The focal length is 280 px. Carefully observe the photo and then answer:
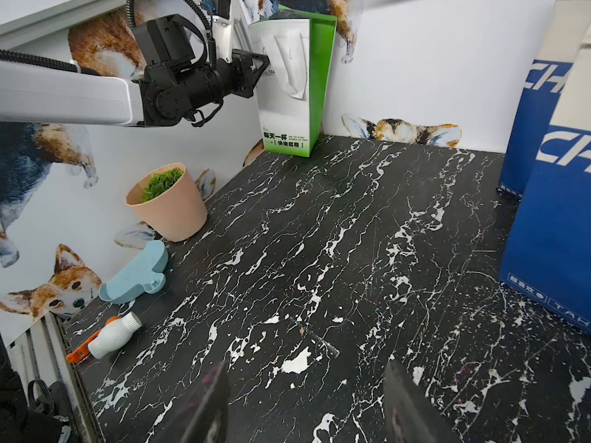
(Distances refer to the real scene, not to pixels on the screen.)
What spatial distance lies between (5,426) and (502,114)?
0.794 meters

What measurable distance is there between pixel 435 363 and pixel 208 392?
30.5 centimetres

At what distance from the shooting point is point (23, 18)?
470 millimetres

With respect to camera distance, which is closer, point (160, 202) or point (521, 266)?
point (521, 266)

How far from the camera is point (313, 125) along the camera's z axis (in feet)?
2.088

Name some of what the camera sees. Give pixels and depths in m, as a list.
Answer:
- blue scoop (136, 277): 0.559 m
- potted plant (166, 203): 0.553 m
- white bottle (113, 334): 0.456 m

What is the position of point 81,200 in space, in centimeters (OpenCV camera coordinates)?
(-45.0, -4.2, 60.3)

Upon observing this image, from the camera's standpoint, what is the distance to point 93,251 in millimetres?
642

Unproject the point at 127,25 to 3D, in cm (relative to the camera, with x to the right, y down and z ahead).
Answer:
(-34.8, -38.0, 58.4)

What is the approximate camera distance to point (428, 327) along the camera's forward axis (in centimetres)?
32.8

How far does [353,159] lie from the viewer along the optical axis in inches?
24.50

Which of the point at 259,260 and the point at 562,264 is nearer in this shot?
the point at 562,264

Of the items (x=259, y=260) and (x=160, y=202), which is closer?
(x=259, y=260)

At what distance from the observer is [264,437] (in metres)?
0.312

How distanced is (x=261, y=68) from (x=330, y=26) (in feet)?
0.549

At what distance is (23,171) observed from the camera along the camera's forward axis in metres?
0.532

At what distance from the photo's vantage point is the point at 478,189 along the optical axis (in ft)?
1.456

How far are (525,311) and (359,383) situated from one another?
204 mm
